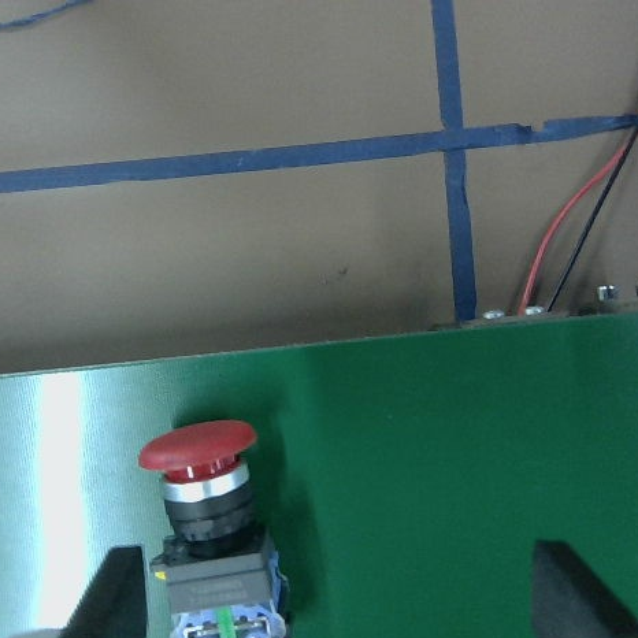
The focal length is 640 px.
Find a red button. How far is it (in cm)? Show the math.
Location: (195, 452)
Opposite edges: (140, 463), (254, 440)
Size in the image = √((254 - 140)² + (463 - 440)²) = 116 px
True size ≈ 3.9 cm
Depth = focal length · true size / size in the image = 640 · 3.9 / 116 = 21.5 cm
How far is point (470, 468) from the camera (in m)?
0.226
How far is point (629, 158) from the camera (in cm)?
29.1
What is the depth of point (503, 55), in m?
0.294
